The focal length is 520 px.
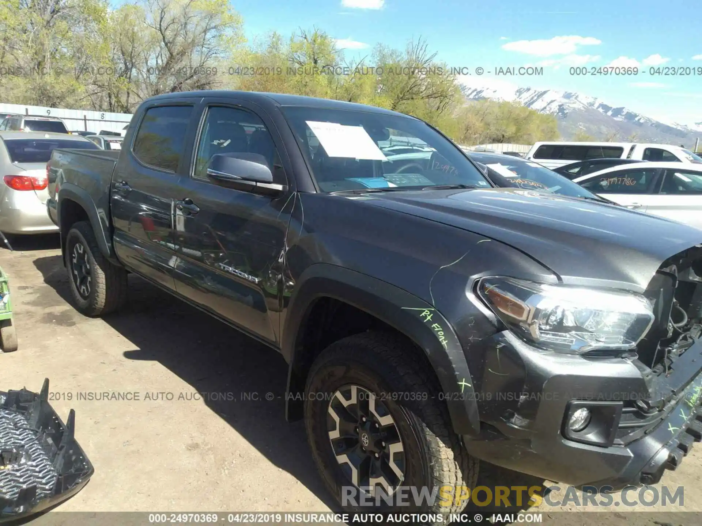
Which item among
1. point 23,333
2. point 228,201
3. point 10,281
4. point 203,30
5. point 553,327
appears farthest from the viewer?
point 203,30

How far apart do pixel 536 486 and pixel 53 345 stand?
145 inches

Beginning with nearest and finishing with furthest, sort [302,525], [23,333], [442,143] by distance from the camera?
[302,525] < [442,143] < [23,333]

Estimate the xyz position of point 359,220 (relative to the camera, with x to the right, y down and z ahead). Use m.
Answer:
(0.04, -0.19, 2.28)

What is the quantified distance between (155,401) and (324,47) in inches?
1457

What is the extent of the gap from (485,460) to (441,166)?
1921 mm

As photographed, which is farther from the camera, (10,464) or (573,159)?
(573,159)

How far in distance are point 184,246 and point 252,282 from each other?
0.76m

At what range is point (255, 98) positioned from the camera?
120 inches

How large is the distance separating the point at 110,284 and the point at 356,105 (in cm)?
268

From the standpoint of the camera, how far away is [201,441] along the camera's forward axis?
301cm

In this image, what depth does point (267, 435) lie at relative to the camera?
311 cm

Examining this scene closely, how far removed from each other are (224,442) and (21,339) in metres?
2.37

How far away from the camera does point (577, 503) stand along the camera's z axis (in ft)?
8.83

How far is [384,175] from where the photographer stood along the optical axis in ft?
9.66

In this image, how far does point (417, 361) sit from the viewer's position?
6.82ft

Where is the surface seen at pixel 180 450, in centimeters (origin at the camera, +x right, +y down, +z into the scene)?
(-96, 106, 292)

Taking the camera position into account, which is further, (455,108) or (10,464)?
(455,108)

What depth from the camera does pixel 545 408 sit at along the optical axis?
1721mm

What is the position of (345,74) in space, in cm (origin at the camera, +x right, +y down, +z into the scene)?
(-39, -1392, 3803)

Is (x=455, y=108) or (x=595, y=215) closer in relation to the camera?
(x=595, y=215)

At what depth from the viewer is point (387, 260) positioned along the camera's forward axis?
2.08 metres

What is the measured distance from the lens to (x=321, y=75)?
119ft
